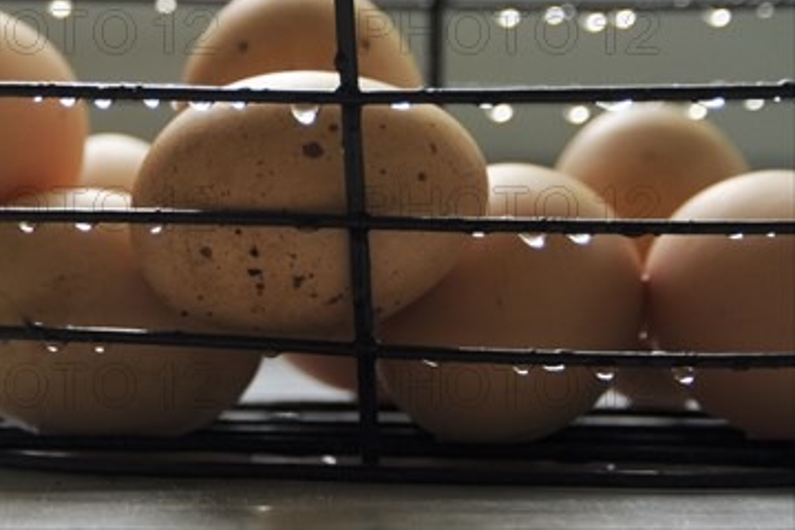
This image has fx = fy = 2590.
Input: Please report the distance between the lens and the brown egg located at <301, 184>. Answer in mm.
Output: Depth: 413 mm.
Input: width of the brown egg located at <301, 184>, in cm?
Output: That'd be about 4.3 cm.
